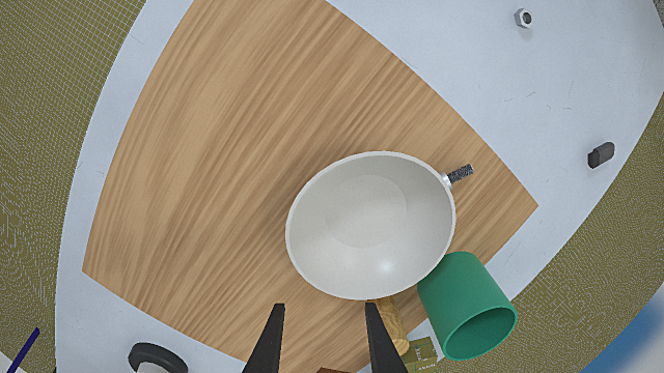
Question: the depth at the bowl near (370, 225)?
Answer: 0.269 m

Question: the depth at the box near (420, 356)?
Answer: 0.323 m

Question: the depth at the mug near (463, 299)?
Answer: 0.238 m

Question: the depth at the bolt near (457, 175)?
Answer: 0.246 m

